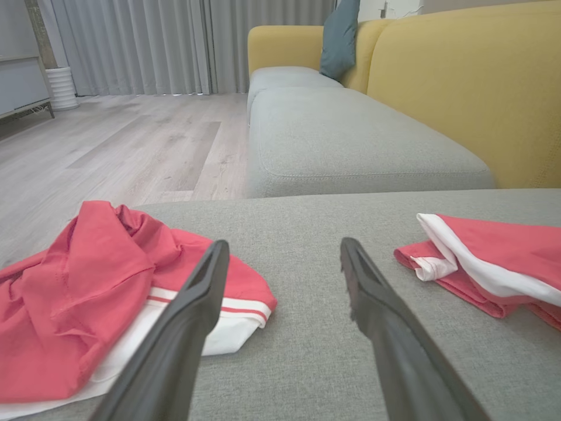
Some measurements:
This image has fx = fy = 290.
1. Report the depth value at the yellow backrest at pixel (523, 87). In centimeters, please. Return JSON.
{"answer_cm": 61.6}
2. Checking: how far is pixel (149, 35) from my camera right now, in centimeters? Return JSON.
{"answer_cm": 323.3}
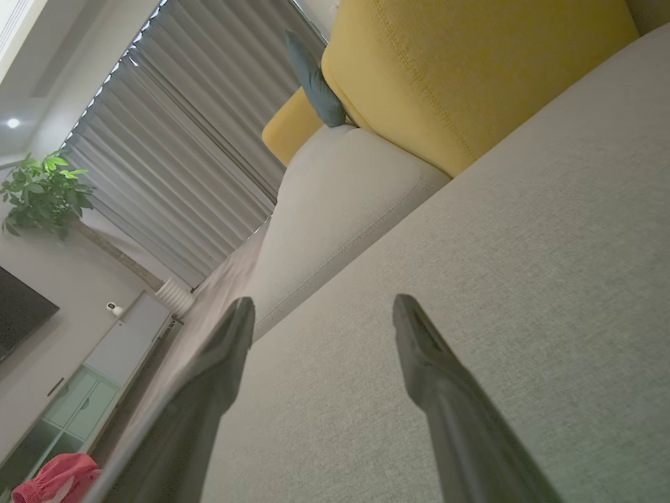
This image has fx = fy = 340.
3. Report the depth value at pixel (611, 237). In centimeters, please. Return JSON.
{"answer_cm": 22.3}
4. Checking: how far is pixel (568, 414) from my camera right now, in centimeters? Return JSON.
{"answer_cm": 17.0}
